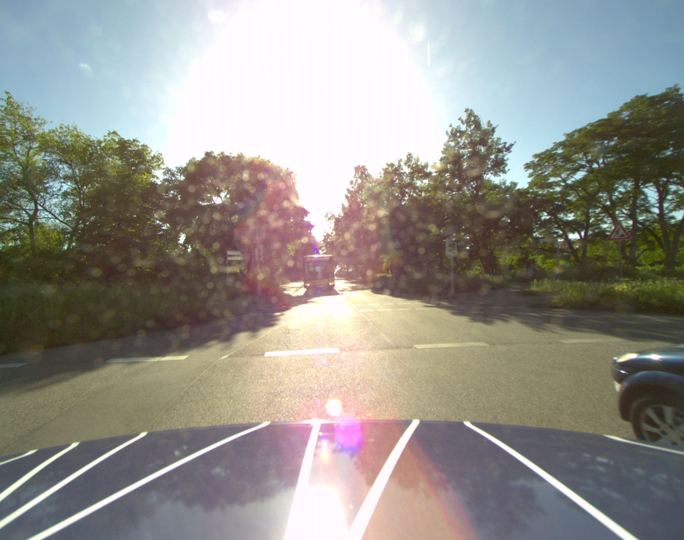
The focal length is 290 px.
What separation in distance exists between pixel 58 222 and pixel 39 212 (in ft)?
4.02

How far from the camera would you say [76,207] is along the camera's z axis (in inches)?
688

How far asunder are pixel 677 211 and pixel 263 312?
36.5 meters

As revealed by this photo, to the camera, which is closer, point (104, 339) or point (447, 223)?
point (104, 339)

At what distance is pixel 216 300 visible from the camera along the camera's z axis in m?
14.8

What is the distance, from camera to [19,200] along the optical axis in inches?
531

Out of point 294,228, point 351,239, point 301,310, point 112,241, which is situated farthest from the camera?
point 351,239

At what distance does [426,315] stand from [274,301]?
9424 millimetres

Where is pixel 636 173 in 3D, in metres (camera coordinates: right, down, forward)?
(22.21, -7.29, 24.18)

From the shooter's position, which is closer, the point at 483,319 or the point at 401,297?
the point at 483,319

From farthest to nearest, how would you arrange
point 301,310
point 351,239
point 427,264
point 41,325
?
1. point 427,264
2. point 351,239
3. point 301,310
4. point 41,325

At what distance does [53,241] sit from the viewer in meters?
17.7

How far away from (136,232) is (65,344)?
592 inches

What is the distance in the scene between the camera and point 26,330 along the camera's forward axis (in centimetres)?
637

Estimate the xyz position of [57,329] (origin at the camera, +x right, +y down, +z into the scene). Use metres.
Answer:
(-7.06, 1.47, 6.58)

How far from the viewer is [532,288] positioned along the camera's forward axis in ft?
47.4

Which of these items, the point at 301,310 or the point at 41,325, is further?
the point at 301,310

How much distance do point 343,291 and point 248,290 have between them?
289 inches

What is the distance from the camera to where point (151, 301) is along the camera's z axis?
930 centimetres

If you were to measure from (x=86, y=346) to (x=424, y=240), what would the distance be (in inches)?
830

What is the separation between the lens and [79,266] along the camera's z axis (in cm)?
1858

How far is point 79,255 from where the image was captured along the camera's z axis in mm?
18794

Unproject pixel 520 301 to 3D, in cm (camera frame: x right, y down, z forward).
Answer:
(765, 138, 1323)
